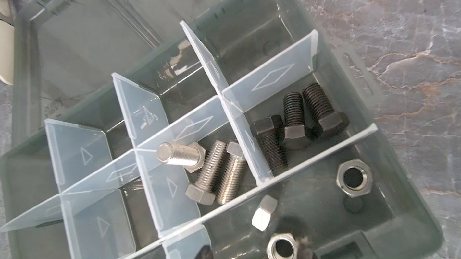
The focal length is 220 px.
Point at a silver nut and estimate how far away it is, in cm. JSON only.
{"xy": [355, 184], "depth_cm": 16.4}
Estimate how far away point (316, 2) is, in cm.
20.1
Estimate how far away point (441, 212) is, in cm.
15.4
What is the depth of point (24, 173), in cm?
21.5
